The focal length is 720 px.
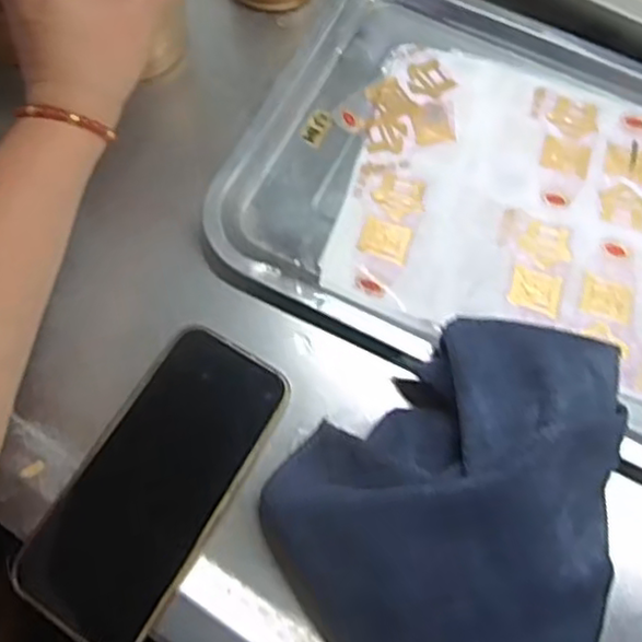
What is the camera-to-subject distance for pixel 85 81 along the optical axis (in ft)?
1.212

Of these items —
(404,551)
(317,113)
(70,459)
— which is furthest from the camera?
(317,113)

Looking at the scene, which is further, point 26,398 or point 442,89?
point 442,89

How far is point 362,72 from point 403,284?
0.166 metres

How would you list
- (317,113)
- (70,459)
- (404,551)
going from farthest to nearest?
(317,113), (70,459), (404,551)

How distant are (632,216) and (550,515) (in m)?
0.208

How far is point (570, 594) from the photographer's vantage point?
0.384 m

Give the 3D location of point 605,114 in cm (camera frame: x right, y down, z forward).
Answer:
(19.9, -14.6, 48.8)

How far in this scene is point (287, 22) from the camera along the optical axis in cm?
50.6

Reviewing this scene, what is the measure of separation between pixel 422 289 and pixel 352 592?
17.1 cm

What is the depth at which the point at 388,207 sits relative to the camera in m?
0.462

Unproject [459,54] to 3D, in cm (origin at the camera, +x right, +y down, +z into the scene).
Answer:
(10.1, -19.4, 49.7)

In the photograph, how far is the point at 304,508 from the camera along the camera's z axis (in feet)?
1.241

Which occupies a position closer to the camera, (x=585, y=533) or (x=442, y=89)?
(x=585, y=533)

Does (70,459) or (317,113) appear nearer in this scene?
(70,459)

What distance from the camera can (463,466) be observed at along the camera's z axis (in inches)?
14.73

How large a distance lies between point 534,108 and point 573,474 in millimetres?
248

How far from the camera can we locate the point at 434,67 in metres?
0.495

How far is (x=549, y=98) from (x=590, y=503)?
0.266 m

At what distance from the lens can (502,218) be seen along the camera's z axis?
46.5cm

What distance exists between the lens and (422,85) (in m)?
0.489

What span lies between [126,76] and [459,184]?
22.2cm

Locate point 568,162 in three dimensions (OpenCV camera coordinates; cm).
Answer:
(16.7, -10.9, 47.7)
